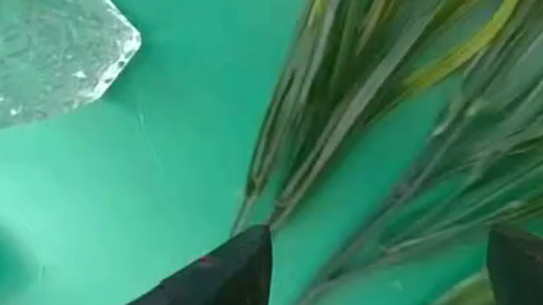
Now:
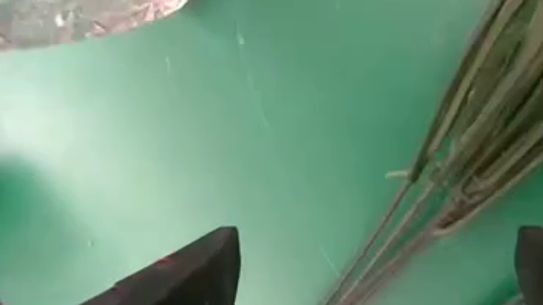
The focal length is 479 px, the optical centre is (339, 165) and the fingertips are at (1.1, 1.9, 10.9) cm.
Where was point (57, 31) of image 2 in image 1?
[12, 118]
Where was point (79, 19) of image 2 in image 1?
[27, 110]
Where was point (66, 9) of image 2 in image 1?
[18, 104]
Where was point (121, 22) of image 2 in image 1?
[55, 110]
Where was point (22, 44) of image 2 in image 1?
out of view
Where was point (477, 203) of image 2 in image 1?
[286, 206]
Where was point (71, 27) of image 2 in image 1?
[21, 115]
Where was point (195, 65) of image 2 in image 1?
[112, 136]
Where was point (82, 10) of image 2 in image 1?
[29, 104]
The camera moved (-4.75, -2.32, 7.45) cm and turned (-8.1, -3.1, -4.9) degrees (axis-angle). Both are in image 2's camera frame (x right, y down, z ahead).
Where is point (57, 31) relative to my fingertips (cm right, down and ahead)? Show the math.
Match in image 1: (12, 118)
Lens distortion: small
With the camera's turn undone = (12, 118) rotated by (8.1, 3.1, 4.9) degrees = (48, 24)
Parallax in x = 48 - 57 = -9 px, too small to triangulate
Depth ≈ 10.6 cm
Right of the camera = (x - centre x) · depth / focal length = (57 - 339) · 10.6 / 479 = -6.2 cm
Down from the camera = (y - centre y) · depth / focal length = (31 - 165) · 10.6 / 479 = -3.0 cm
Offset = (right, down, depth) - fingertips = (-6.2, -3.0, 10.6) - (1.1, 1.9, 10.9) = (-7.3, -4.9, -0.3) cm
Between the fingers? no
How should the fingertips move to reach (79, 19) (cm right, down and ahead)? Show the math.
Match in image 1: (27, 110)
Lens distortion: small, but there's too little parallax to triangulate reliably
Depth ≈ 10.9 cm
Right of the camera = (x - centre x) · depth / focal length = (79 - 339) · 10.9 / 479 = -5.9 cm
Down from the camera = (y - centre y) · depth / focal length = (19 - 165) · 10.9 / 479 = -3.3 cm
Offset = (right, down, depth) - fingertips = (-5.9, -3.3, 10.9) - (1.1, 1.9, 10.9) = (-7.0, -5.2, 0.0) cm
Between the fingers? no
